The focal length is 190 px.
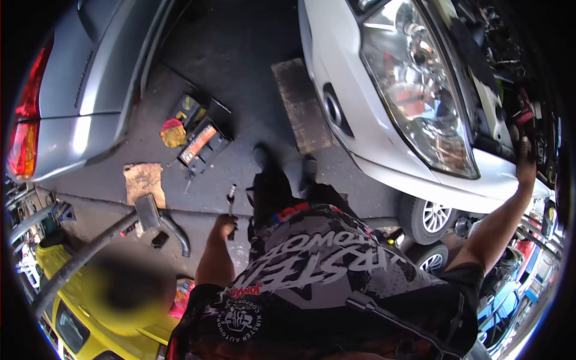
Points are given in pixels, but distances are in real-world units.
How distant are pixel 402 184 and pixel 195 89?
1.43 metres

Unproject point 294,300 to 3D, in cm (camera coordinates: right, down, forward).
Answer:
(0.7, 12.6, 18.0)

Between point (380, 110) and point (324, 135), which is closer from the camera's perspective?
point (380, 110)

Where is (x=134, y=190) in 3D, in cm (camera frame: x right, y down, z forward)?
(-140.5, 1.7, 124.7)

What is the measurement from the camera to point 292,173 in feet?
4.31

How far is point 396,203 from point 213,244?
1.68m

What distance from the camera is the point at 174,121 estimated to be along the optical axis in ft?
3.18

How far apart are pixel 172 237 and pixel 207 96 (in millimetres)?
1247

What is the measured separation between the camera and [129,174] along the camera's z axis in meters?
1.23

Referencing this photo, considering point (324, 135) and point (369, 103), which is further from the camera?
point (324, 135)

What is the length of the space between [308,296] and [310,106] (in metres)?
0.94

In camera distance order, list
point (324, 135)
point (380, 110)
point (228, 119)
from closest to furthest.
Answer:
point (380, 110) → point (324, 135) → point (228, 119)

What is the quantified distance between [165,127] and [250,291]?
1268 mm

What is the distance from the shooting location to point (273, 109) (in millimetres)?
1221

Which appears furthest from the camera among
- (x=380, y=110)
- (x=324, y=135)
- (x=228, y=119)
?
(x=228, y=119)

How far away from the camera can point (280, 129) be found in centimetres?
126.2

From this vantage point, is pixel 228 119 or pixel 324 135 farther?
pixel 228 119

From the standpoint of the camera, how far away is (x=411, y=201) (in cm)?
127.2

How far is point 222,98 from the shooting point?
3.843ft

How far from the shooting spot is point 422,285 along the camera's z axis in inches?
6.61

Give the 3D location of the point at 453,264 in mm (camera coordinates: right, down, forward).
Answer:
(371, 170, 261)

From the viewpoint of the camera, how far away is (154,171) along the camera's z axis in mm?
1240

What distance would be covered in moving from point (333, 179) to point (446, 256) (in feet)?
6.14
